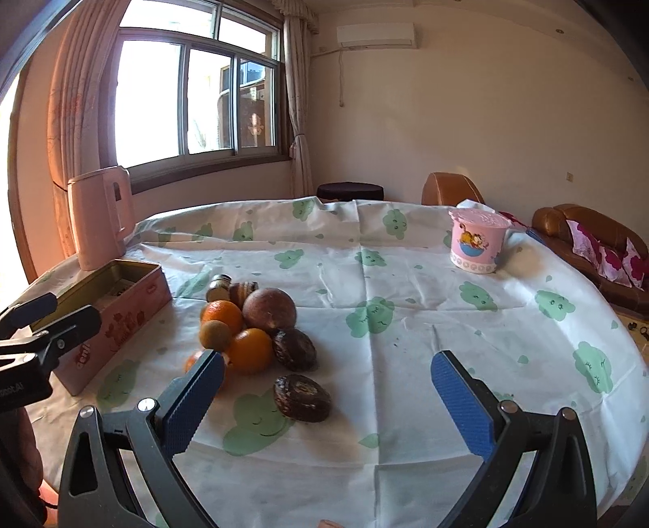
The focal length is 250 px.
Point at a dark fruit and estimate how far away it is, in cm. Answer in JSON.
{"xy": [294, 349], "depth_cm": 18.3}
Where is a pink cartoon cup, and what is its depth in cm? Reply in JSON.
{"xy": [478, 232], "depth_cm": 30.9}
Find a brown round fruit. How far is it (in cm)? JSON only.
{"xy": [300, 398], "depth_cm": 14.4}
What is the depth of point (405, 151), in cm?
211.2
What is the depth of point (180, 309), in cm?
26.2
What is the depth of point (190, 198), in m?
1.34
